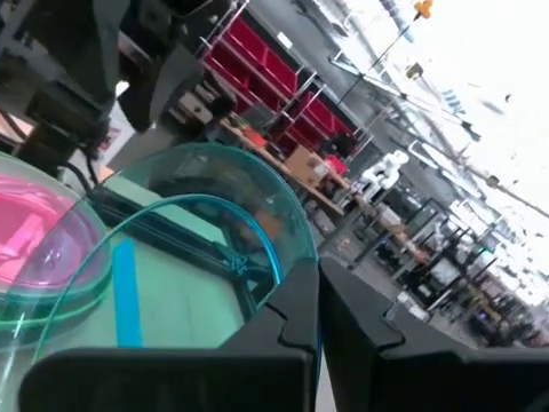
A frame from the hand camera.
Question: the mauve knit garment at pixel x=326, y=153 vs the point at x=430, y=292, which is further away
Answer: mauve knit garment not visible

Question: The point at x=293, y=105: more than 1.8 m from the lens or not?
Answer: yes

